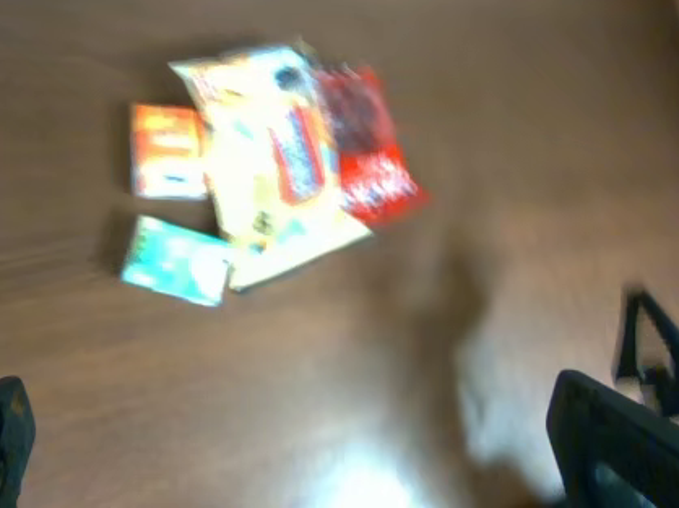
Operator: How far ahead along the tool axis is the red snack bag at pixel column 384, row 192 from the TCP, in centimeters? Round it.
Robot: 40 cm.
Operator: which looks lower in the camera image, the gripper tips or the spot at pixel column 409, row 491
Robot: The spot at pixel column 409, row 491.
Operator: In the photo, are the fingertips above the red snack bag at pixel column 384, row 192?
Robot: No.
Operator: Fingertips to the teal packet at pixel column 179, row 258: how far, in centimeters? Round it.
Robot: 33 cm.
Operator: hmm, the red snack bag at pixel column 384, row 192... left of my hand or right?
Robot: Right.
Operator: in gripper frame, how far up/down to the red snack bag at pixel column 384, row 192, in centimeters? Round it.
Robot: 13 cm down.
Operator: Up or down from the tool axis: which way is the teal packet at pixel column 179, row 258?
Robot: Down.
